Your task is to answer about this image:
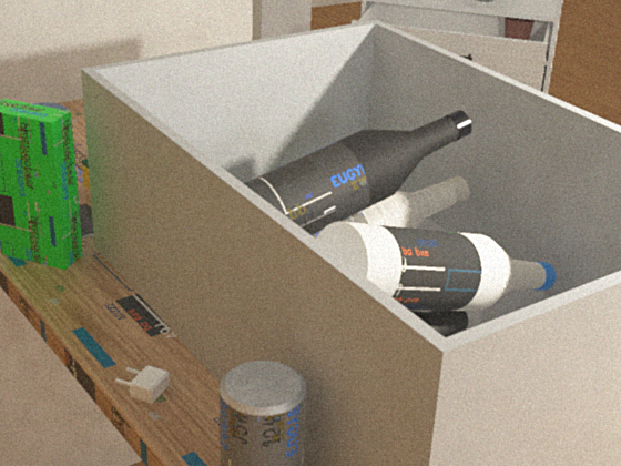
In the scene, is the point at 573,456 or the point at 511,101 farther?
the point at 511,101

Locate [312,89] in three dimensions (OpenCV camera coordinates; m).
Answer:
(0.002, -0.180, 1.228)

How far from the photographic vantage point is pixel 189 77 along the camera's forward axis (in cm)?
112.0

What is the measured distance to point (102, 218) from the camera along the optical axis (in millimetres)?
1111

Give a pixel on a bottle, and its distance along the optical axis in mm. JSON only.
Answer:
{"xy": [353, 172], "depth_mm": 969}

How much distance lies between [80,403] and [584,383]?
1.28m

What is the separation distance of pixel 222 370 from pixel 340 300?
0.828ft

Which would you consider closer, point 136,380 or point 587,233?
point 136,380

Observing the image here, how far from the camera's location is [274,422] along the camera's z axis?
0.72 m

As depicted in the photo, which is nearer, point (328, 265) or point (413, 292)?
point (328, 265)

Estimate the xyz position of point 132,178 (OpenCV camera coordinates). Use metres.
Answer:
(-0.183, -0.056, 1.003)

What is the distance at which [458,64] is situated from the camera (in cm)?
112.7

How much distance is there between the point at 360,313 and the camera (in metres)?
0.69

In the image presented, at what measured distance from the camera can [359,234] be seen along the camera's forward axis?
0.84m

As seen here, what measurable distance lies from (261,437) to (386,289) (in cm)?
18.8

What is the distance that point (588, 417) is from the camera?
2.504 ft

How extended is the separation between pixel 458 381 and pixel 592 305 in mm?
125

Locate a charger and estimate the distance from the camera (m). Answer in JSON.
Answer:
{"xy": [146, 383], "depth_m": 0.907}

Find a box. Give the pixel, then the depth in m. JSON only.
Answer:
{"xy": [34, 182], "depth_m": 1.066}

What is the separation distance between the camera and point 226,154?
3.927 feet
